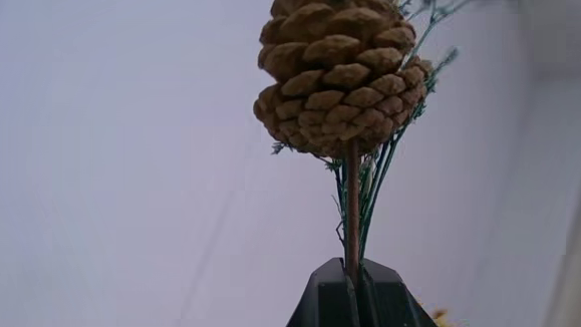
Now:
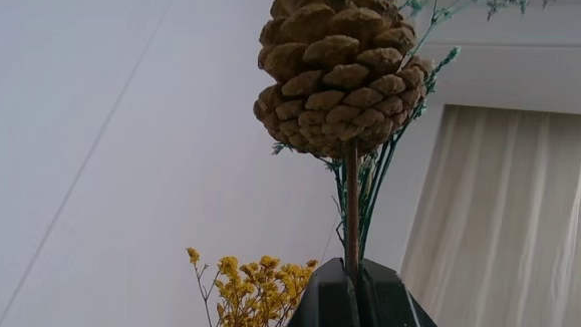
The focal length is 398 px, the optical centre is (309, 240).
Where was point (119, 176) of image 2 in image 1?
[264, 206]
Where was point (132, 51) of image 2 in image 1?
hidden
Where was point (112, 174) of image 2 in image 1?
[258, 205]
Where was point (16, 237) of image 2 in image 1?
[184, 267]
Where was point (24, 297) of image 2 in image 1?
[191, 317]
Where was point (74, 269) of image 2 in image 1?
[229, 292]
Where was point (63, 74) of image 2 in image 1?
[216, 125]
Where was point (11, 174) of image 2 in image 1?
[179, 215]
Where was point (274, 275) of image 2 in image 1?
hidden
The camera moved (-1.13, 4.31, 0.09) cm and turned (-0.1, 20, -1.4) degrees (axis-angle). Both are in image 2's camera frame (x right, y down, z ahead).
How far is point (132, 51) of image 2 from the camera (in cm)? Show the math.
Same point in image 1: hidden, so can't triangulate
Depth ≈ 68.9 cm
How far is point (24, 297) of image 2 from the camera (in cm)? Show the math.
Same point in image 1: (191, 317)
Lens distortion: small
Corrected for the turn = (191, 317) rotated by (0.1, -20, 1.4) degrees = (12, 326)
Parallax in y = 326 − 297 = 29 px
Pixels from centre = 326 − 240 = 86 px
Depth = (focal length × move down − pixels from centre × move ahead) / parallax = (398 × 4.31 − 86 × 0.09) / 29 = (1715.38 − 7.74) / 29 = 1707.64 / 29 = 58.9 cm
